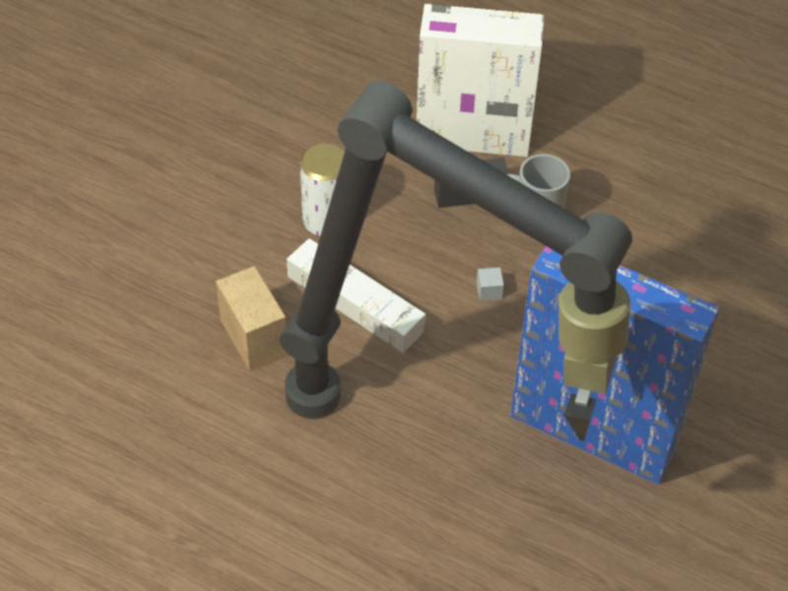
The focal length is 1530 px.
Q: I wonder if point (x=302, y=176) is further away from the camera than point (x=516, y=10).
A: no
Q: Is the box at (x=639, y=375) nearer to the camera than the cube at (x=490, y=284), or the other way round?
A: the box
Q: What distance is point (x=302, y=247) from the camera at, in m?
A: 2.01 meters
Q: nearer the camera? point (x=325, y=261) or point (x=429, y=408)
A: point (x=325, y=261)
